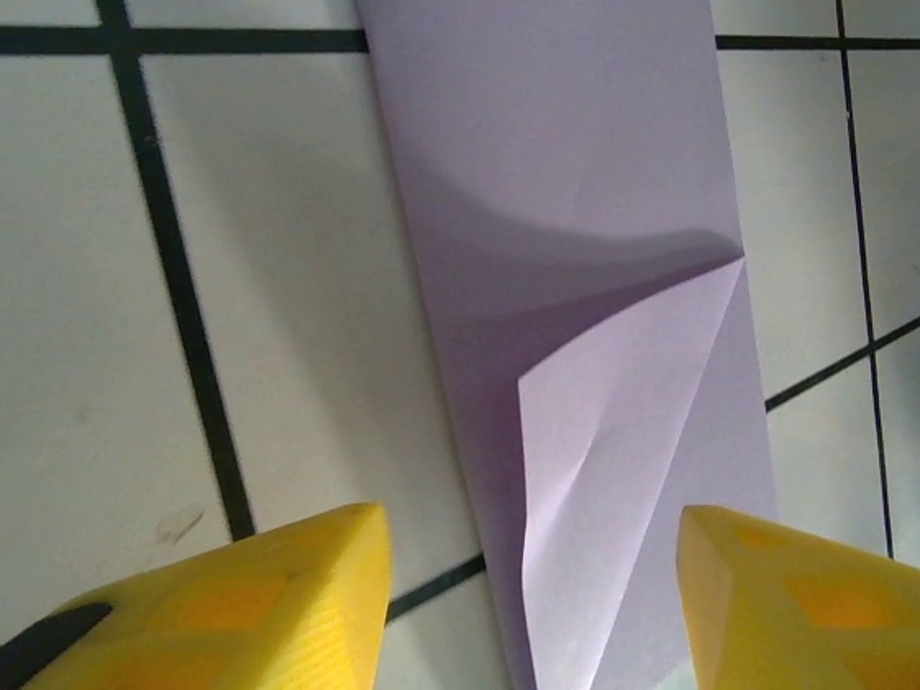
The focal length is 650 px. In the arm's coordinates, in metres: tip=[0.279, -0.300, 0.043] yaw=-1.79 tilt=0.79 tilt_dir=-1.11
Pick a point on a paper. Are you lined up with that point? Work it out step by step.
Paper: pixel (541, 35)
Where the gripper would land if it went straight down: (420, 485)
Offset right in the picture ≈ 0.027 m
Offset up in the picture ≈ 0.089 m
Picture right, in the arm's axes = (cos(yaw), sin(yaw)) = (cos(-1.79), sin(-1.79)) = (-0.217, -0.976)
Picture up, in the arm's axes = (-sin(yaw), cos(yaw)) = (0.976, -0.217)
Move = offset right * picture right + offset up * picture up = 0.027 * (-0.217, -0.976) + 0.089 * (0.976, -0.217) = (0.081, -0.046) m
Goal = tip + move = (0.279, -0.300) + (0.081, -0.046) = (0.360, -0.346) m
Length of the move = sqrt(0.081^2 + (-0.046)^2) = 0.093 m
Lined up (within 0.02 m)? 0.093 >= 0.02, so no
